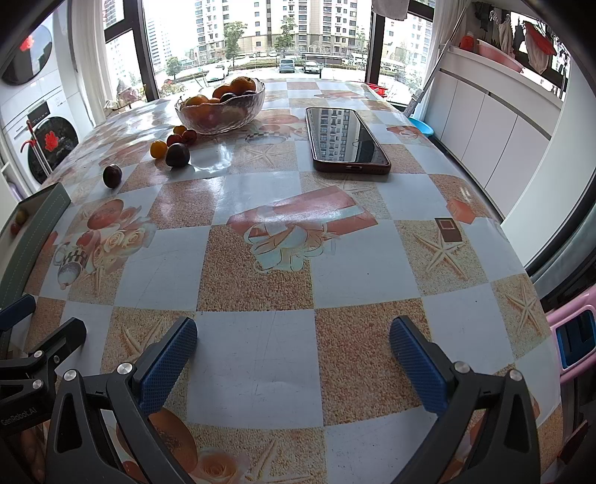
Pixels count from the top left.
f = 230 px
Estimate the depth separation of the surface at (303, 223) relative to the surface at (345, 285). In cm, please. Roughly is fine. 3 centimeters
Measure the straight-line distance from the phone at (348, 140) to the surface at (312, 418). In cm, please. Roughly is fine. 24 centimeters
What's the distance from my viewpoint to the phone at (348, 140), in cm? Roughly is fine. 22 centimeters
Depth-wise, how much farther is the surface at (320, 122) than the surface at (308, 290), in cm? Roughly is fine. 12 centimeters
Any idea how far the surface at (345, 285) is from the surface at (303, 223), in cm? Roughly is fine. 5 centimeters
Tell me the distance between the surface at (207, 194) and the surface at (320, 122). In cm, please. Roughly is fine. 17 centimeters
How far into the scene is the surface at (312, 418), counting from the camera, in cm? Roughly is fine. 9 centimeters
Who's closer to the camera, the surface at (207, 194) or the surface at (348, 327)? The surface at (348, 327)
